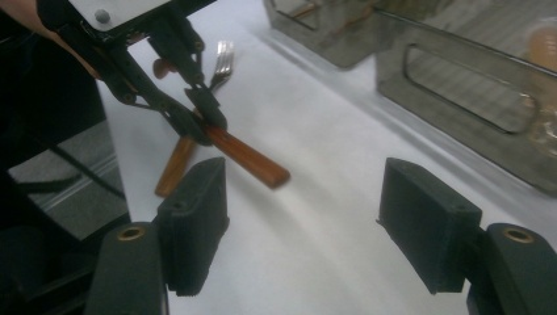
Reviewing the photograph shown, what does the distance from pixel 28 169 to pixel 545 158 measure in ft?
6.004

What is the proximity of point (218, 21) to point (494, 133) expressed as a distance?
36.9 centimetres

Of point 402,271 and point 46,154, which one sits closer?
point 402,271

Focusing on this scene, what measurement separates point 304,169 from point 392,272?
9.4 cm

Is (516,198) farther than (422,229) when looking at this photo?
Yes

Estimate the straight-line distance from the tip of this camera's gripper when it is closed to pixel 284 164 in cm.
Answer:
12.1

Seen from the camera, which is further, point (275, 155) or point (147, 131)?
point (147, 131)

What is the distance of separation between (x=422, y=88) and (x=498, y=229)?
16.0 centimetres

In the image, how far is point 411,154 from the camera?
0.209m

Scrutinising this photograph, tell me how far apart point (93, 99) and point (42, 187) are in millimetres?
429

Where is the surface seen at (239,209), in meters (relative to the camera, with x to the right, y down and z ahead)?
(-0.029, 0.040, 0.219)

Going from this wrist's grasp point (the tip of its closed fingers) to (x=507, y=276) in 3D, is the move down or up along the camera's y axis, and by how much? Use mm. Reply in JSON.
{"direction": "down", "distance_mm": 16}

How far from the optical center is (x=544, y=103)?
0.137 metres

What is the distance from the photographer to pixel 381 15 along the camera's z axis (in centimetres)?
19.1

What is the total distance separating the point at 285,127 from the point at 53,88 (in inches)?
51.45

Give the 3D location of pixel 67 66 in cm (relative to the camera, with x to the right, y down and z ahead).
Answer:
(-83.3, -36.2, 112.1)

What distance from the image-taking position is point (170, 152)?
0.905 ft

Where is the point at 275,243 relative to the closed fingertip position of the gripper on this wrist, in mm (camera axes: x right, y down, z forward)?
(-11, 52, 84)

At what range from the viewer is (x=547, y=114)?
13.9cm

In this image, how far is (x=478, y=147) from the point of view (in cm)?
18.9

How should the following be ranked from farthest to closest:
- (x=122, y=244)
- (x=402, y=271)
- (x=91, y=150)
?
(x=91, y=150)
(x=402, y=271)
(x=122, y=244)

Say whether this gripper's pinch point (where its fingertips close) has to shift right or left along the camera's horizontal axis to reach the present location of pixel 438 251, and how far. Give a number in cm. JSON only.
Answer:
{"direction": "right", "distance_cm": 3.2}

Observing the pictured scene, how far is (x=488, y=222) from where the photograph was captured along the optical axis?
16.9cm

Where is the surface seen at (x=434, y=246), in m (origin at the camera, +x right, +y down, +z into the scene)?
(0.041, 0.023, 0.074)

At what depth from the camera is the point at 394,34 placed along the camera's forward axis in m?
0.192

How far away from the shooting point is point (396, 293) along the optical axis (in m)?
0.161

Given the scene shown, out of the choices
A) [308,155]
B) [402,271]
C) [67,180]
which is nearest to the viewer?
[402,271]
